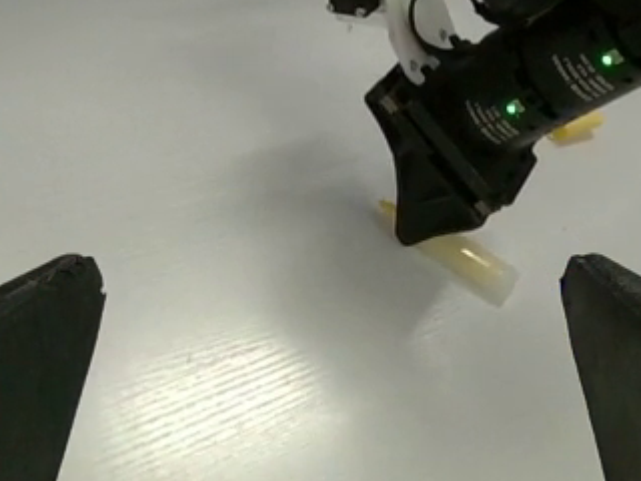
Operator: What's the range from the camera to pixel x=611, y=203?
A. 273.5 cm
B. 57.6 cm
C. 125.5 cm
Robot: B.
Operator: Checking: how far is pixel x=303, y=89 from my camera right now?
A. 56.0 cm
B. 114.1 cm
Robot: A.
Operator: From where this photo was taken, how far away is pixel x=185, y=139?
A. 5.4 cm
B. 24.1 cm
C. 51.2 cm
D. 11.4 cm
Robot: C.
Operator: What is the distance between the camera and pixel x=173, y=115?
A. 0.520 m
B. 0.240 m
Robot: A.
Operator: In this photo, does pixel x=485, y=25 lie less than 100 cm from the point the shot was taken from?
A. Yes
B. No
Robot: A.
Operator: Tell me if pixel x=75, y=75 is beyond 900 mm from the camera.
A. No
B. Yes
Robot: A.
